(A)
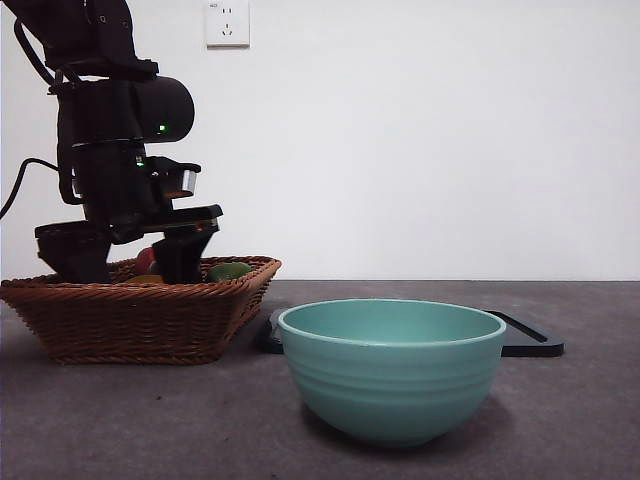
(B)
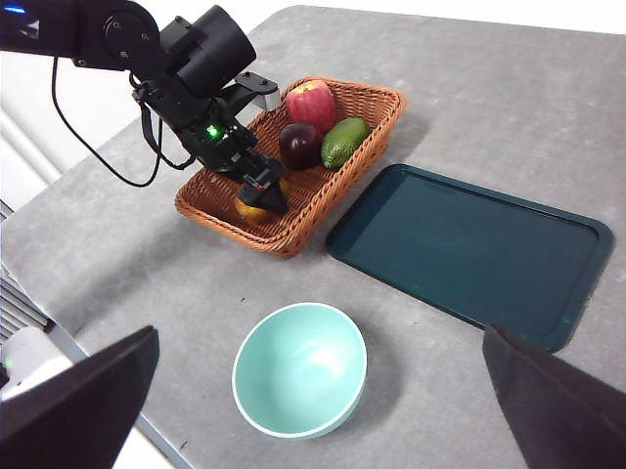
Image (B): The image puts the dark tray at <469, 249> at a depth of nineteen inches.
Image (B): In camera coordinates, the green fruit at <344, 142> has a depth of twenty-two inches.
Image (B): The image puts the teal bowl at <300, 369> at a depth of seventeen inches.
